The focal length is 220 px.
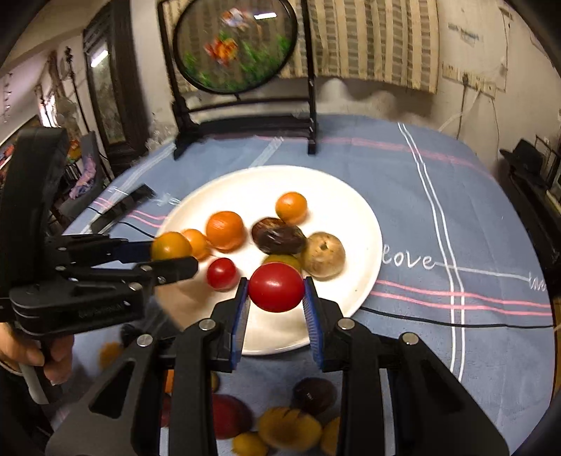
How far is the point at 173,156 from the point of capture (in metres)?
0.478

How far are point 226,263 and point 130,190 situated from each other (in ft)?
1.161

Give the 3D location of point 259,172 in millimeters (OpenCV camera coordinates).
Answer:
(-27, -84, 313)

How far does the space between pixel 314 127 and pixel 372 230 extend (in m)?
0.291

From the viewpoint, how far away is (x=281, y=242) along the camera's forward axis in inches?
7.22

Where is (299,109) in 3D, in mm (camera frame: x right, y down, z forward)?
(113, -616, 993)

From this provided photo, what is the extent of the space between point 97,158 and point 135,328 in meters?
2.003

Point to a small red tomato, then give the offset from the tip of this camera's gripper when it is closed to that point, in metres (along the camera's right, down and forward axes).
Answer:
(276, 287), offset (-0.002, -0.008, -0.025)

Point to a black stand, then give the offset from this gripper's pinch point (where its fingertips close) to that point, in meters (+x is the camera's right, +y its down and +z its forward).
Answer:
(242, 102), offset (-0.082, -0.327, 0.299)

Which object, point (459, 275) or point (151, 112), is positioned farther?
point (151, 112)

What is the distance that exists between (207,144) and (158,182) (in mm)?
170

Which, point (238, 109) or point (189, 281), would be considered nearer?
point (189, 281)

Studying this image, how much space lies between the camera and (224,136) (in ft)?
1.731

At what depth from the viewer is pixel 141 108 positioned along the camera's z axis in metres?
1.156

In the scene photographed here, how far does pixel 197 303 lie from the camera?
0.199m

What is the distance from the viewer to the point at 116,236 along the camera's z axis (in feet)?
0.982

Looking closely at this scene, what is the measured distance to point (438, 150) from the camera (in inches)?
14.16

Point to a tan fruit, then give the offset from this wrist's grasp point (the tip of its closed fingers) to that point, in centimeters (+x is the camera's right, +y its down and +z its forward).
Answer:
(323, 255), offset (4.0, -1.2, 6.4)

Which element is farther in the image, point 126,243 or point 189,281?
point 189,281

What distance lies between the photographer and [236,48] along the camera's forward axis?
33.7 centimetres
